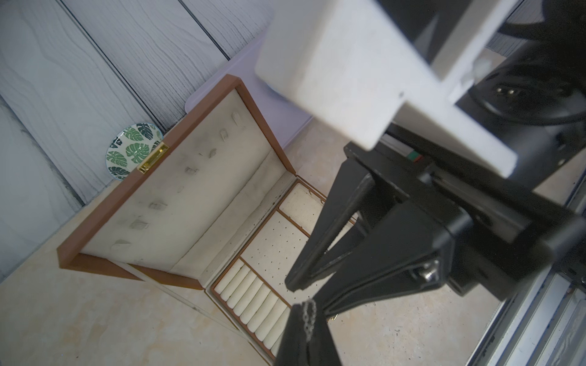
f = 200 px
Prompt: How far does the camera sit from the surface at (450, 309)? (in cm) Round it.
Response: 33cm

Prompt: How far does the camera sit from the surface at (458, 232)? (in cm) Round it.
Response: 8cm

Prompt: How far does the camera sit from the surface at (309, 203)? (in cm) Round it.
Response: 34cm

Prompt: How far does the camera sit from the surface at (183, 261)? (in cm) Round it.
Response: 29cm

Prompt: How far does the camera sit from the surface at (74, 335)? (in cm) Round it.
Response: 36cm

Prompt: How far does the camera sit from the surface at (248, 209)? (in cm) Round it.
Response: 34cm

